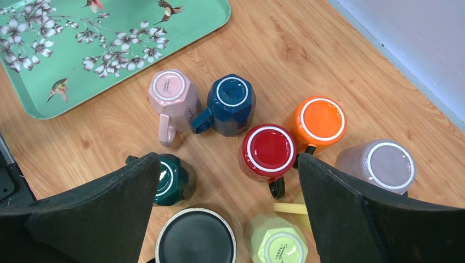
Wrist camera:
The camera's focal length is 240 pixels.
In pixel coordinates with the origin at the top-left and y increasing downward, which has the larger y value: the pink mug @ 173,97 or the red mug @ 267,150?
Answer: the red mug
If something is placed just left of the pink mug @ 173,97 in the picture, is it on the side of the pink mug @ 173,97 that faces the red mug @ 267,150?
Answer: no
